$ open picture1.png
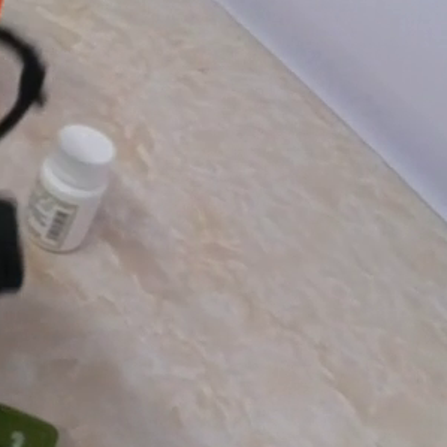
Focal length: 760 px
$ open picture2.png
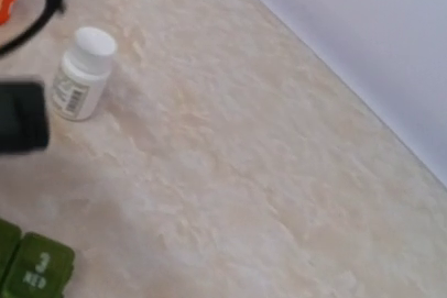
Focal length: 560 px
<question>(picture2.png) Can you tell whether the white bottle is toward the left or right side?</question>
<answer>left</answer>
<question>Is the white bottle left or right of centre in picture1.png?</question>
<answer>left</answer>
